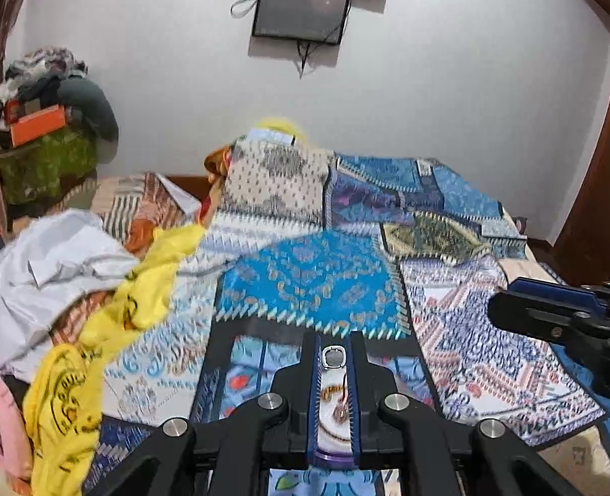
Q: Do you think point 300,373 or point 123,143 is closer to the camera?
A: point 300,373
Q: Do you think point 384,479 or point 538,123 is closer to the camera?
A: point 384,479
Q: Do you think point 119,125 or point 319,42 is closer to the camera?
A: point 319,42
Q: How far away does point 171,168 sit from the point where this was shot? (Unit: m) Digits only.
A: 1.53
